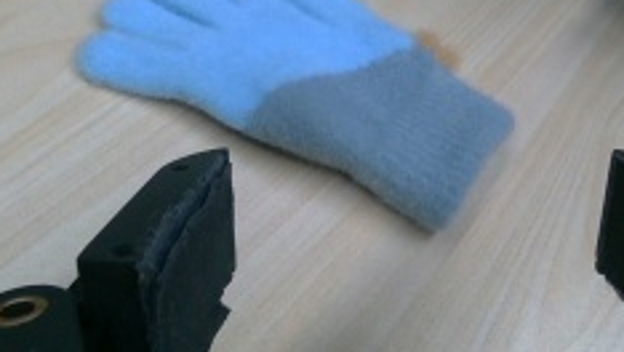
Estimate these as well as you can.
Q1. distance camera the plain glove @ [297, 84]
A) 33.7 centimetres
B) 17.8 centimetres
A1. B)

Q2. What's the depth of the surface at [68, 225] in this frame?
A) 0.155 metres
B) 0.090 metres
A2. A)

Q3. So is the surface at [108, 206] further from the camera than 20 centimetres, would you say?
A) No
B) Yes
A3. A)

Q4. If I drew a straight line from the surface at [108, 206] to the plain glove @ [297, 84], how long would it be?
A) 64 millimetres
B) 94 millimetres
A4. A)

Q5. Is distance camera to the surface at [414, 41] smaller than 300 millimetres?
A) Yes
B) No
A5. A)

